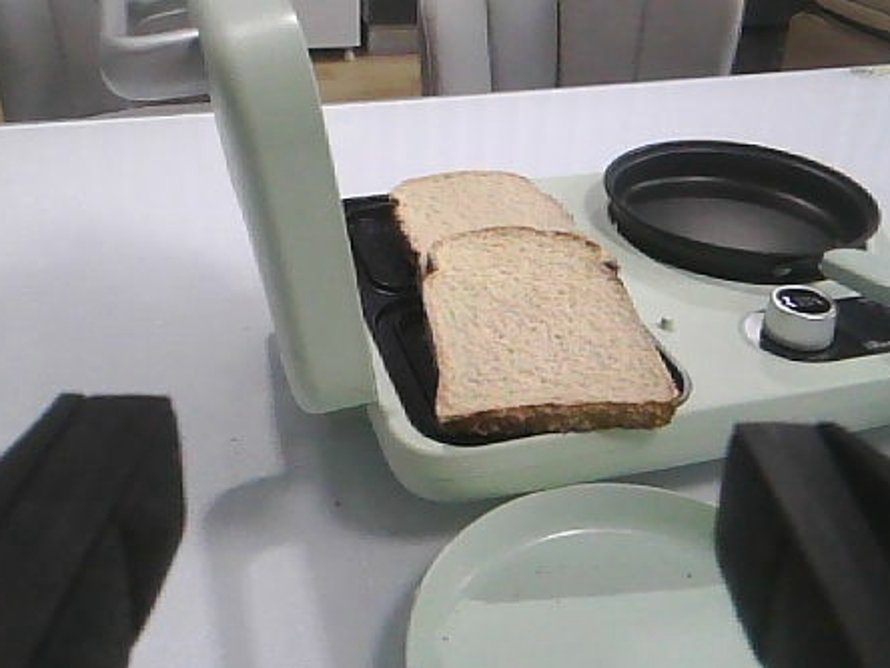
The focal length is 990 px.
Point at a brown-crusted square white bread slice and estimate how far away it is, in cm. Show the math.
Position in the image: (542, 340)
Opposite edges: (431, 336), (641, 323)
Span in the image = √((641 - 431)² + (336 - 323)²) = 210 px
True span ≈ 10.2 cm
Depth = focal length · true span / span in the image = 990 · 10.2 / 210 = 48.1 cm
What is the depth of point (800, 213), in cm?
64.0
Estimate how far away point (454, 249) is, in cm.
51.3
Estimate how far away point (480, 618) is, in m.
0.408
